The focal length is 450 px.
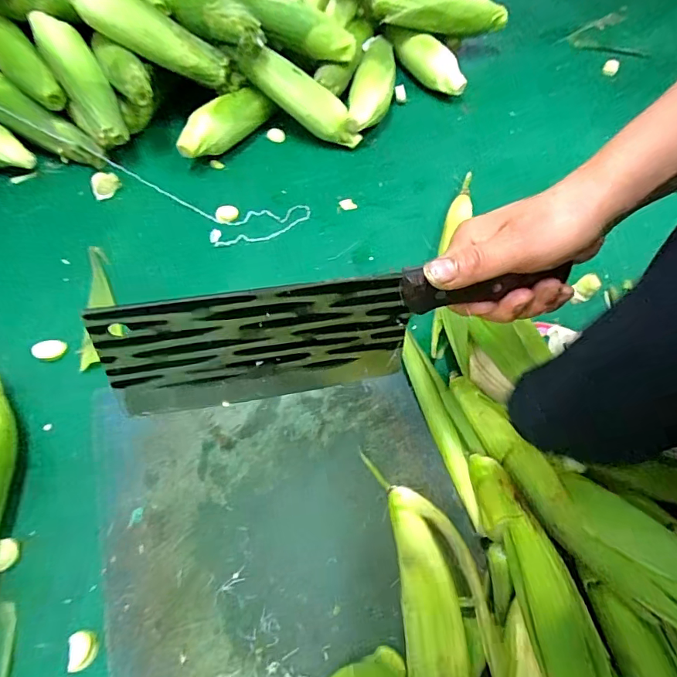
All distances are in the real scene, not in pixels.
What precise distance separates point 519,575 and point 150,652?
0.952 feet

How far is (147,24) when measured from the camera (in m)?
0.582

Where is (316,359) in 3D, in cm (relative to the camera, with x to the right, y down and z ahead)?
(-1.5, 1.4, 30.5)

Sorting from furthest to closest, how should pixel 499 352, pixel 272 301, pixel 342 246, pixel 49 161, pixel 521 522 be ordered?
pixel 49 161 → pixel 342 246 → pixel 499 352 → pixel 521 522 → pixel 272 301

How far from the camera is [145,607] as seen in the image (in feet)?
1.198

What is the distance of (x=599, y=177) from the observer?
0.265 m

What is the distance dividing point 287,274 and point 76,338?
9.82 inches

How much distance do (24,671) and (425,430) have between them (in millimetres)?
383

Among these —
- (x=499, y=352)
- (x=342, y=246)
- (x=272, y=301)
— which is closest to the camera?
(x=272, y=301)

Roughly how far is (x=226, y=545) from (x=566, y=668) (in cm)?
26.8

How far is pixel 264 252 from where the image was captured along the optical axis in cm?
57.2

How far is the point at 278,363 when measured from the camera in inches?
11.75

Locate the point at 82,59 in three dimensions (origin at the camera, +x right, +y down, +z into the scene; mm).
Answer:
(-341, -372, 601)

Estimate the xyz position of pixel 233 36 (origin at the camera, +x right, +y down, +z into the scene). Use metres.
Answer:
(-0.135, -0.389, 0.582)

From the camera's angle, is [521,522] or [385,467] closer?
[521,522]

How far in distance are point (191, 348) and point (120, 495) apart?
0.739 ft

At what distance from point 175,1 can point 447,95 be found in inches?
16.65

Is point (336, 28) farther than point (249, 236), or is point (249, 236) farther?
point (336, 28)

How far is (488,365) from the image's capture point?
1.479 feet

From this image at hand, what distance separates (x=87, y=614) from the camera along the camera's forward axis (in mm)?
377

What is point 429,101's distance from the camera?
2.395ft

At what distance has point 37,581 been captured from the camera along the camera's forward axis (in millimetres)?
389
